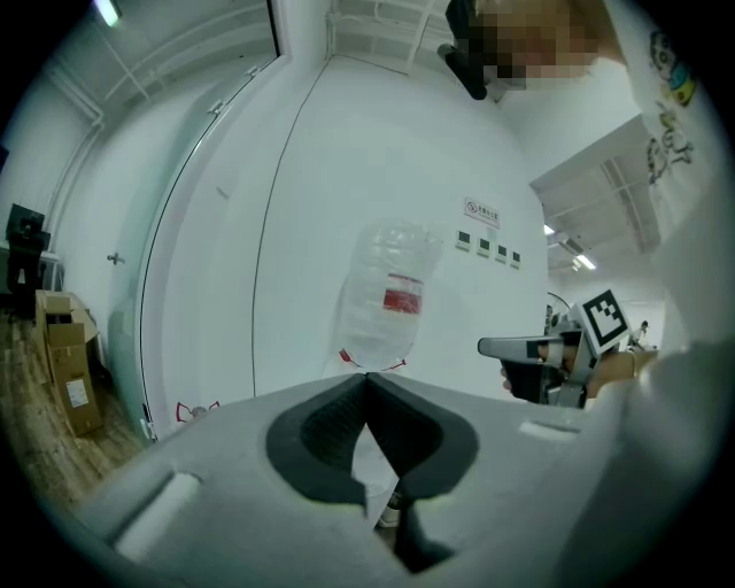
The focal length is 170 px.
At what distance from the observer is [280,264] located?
672mm

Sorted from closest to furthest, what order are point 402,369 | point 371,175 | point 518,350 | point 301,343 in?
point 518,350 < point 402,369 < point 301,343 < point 371,175

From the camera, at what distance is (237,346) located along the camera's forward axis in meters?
0.628

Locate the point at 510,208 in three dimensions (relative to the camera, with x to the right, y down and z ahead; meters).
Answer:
(0.921, -0.532, 0.848)

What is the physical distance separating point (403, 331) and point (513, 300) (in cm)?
81.7

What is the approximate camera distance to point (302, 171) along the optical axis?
27.53 inches

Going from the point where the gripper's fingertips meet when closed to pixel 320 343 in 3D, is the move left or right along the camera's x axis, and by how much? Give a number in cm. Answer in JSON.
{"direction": "left", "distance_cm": 19.2}

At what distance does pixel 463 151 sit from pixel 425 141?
27.1 centimetres

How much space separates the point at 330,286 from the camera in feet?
2.281

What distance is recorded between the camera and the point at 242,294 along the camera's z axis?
0.644 m

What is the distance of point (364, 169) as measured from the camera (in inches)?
29.09

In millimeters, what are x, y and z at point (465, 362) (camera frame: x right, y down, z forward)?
(499, 354, 759)

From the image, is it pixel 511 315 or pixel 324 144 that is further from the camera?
pixel 511 315

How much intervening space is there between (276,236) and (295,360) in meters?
0.532

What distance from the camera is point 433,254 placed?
0.490 m

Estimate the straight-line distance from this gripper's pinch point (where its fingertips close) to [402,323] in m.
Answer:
0.377

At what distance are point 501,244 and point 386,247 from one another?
2.645 feet

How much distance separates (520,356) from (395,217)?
2.386ft

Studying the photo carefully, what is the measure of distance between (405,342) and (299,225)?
626 mm

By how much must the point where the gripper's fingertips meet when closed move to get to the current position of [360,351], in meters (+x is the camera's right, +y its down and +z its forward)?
(-0.025, 0.126, 0.385)

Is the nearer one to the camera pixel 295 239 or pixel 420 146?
pixel 295 239

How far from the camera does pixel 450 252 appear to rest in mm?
775

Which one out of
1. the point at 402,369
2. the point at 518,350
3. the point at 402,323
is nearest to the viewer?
the point at 518,350

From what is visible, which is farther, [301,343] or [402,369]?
[301,343]

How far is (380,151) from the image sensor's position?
756 millimetres

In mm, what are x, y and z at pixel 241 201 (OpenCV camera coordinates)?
(-583, -425, 657)

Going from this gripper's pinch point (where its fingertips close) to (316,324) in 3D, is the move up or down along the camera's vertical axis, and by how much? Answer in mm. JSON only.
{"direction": "down", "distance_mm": 80}
